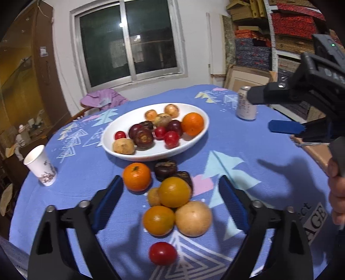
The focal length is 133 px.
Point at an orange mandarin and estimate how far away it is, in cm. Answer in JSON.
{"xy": [137, 176], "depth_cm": 17.8}
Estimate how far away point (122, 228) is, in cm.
14.4
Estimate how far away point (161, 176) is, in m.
0.199
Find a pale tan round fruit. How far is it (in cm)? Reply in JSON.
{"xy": [193, 217], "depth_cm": 12.5}
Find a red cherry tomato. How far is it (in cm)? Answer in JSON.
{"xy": [162, 253], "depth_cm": 9.7}
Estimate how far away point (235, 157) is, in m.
0.228
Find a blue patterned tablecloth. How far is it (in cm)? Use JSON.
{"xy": [248, 147], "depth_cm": 24.7}
